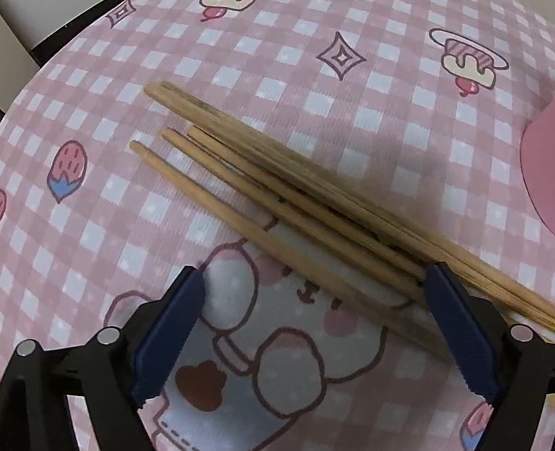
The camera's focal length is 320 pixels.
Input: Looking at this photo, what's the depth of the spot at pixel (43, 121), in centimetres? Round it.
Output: 15 centimetres or so.
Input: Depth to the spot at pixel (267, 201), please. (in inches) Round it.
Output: Somewhere near 5 inches.
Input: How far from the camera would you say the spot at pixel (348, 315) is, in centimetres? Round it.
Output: The camera is 12 centimetres from the spot at pixel (348, 315).
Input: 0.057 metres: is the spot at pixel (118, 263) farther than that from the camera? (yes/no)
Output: Yes.
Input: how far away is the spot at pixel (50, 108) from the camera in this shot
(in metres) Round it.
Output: I'd estimate 0.15 metres.
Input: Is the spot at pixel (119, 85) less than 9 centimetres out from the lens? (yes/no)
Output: No.
